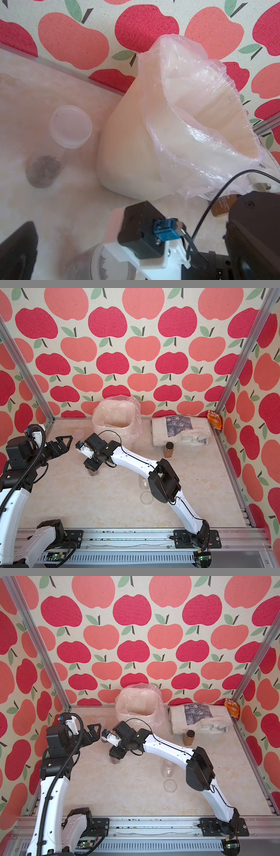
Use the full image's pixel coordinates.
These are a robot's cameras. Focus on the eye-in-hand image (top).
> How far does the arm still need to advance before the fingertips are even with the white bin at (129, 159)? Report lengths in millimeters. Format: JSON
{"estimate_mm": 201}
